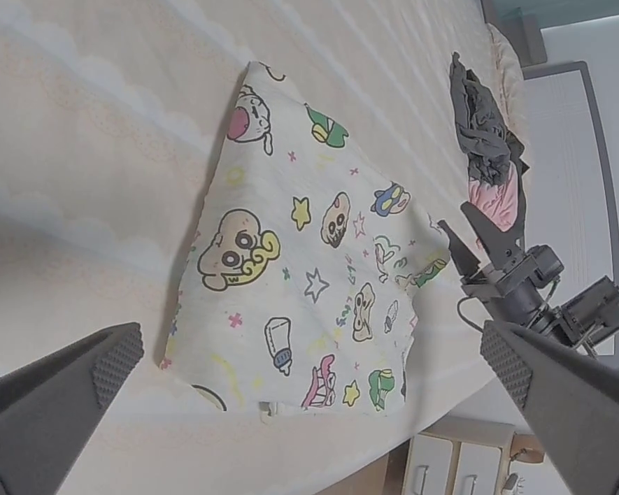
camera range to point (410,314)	40.1cm
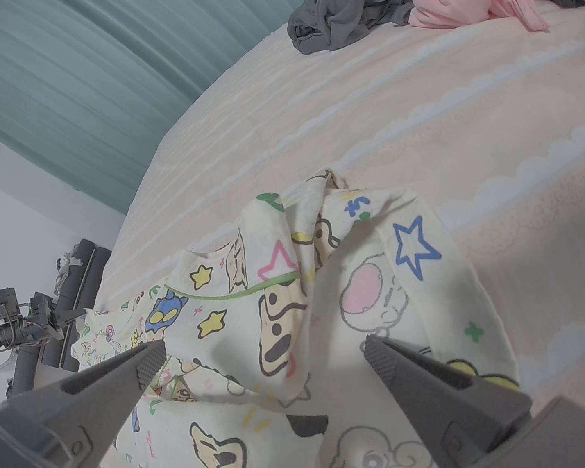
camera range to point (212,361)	10.0cm
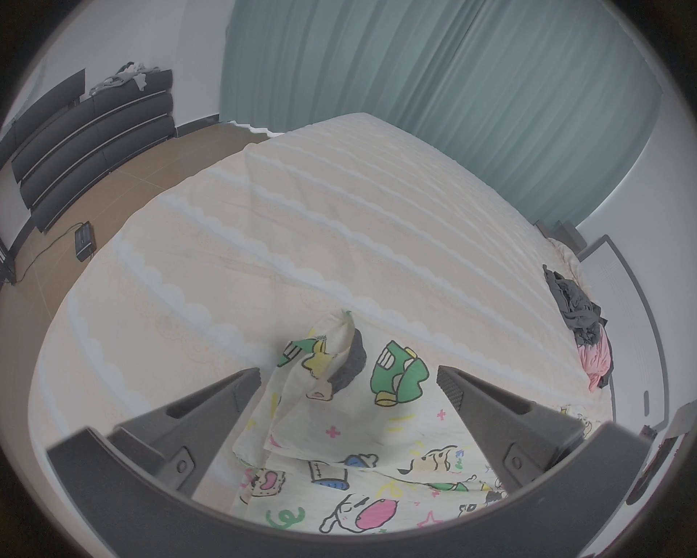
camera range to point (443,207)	35.4cm
